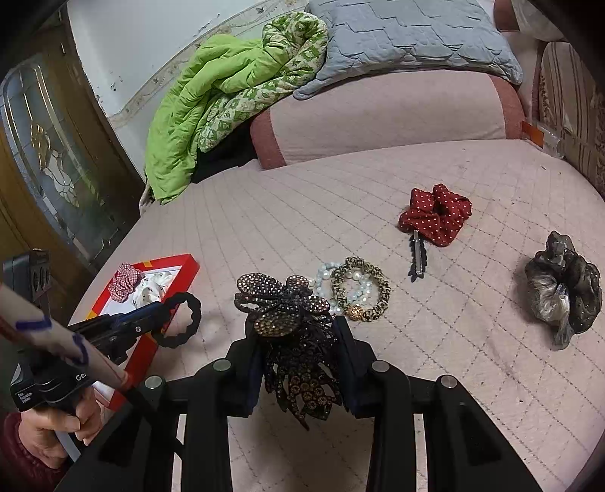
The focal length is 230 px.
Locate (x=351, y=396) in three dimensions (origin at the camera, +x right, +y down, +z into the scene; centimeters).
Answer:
(1.8, 4.5, 6.7)

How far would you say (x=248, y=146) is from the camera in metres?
0.66

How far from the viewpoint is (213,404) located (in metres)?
0.06

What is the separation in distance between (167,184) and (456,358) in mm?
844

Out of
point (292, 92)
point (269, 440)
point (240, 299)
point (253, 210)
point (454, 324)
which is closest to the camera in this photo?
point (240, 299)

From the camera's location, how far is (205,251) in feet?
1.26

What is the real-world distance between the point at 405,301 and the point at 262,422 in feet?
0.54

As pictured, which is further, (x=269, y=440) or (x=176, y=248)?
(x=176, y=248)

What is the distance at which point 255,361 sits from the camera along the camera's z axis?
0.08 metres

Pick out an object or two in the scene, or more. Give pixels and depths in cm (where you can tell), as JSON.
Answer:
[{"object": "grey scrunchie", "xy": [567, 291]}, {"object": "metal hair clip", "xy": [417, 257], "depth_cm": 22.2}, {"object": "red dotted scrunchie", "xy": [434, 213], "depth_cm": 23.1}, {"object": "leopard-print hair tie", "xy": [378, 298]}]

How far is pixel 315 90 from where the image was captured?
465 millimetres

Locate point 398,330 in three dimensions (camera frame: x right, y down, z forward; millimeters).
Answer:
(86, 59, 180)

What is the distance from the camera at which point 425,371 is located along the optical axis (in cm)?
14.5

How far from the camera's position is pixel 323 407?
0.09 meters

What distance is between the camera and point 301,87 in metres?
0.48

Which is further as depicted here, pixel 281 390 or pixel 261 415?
pixel 261 415

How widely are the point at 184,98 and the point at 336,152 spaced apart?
21.02 inches

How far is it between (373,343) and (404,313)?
0.04 metres
